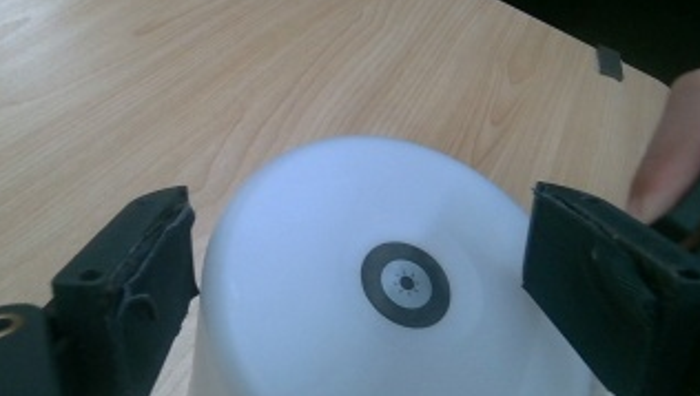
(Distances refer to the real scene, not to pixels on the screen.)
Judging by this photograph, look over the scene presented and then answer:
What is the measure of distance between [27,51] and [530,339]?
11.45 inches

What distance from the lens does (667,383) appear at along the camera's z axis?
0.069m

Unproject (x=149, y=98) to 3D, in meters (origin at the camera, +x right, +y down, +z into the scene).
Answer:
(-0.113, -0.056, 0.261)

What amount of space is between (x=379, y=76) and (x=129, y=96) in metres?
0.164

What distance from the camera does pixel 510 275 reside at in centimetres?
11.0

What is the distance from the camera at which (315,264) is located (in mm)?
98

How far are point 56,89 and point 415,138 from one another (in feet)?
0.689

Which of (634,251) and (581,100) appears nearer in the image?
(634,251)

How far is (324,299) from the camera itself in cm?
9.4

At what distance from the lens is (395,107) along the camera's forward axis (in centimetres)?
31.8

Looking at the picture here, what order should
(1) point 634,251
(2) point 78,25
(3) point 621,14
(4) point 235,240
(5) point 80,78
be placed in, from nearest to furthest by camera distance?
(1) point 634,251 < (4) point 235,240 < (5) point 80,78 < (2) point 78,25 < (3) point 621,14

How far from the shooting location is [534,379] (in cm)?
9.7

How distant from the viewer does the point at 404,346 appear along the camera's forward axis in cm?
9.4

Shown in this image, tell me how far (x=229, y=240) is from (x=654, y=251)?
71mm

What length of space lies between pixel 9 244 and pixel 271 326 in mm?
167

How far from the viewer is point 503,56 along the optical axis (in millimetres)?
394

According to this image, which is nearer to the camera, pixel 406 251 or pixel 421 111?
pixel 406 251

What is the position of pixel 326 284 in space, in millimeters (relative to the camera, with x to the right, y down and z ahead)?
(-5, 17, 96)

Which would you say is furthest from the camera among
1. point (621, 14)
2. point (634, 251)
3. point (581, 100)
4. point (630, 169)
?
point (621, 14)

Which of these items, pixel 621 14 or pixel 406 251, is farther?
pixel 621 14

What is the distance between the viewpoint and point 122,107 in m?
0.252

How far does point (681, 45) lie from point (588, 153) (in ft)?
0.669

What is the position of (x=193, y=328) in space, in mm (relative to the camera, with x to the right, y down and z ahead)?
(-65, 55, 196)
